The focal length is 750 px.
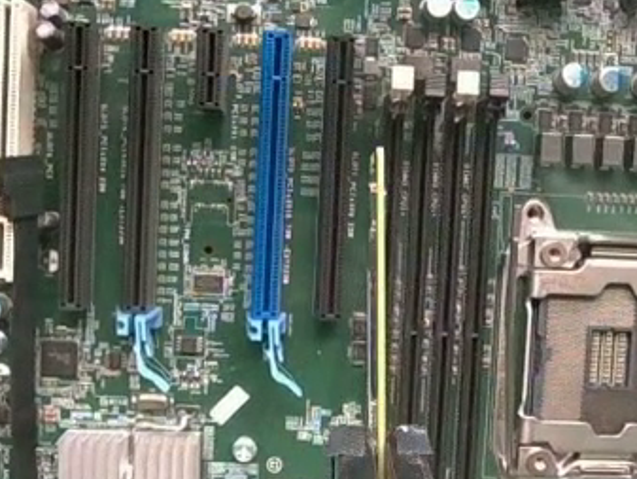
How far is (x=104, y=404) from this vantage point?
248mm

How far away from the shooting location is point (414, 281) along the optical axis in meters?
0.245

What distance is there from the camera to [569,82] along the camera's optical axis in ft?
0.776

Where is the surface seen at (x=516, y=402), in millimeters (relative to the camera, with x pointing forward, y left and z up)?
(249, -67, -55)

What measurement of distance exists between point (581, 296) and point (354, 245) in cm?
7.8

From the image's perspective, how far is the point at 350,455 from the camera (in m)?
0.142

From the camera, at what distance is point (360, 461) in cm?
13.9

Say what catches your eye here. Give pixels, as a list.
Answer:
- ram (382,326)

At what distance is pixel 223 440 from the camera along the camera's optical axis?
0.250 m

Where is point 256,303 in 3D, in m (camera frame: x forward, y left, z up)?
(0.236, 0.020, -0.020)

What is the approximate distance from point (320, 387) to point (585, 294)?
9.3 centimetres

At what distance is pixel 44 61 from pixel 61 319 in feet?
0.274

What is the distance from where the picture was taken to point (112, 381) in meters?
0.248

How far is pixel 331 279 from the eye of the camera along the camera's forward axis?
24.2 cm

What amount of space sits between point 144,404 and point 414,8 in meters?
0.156
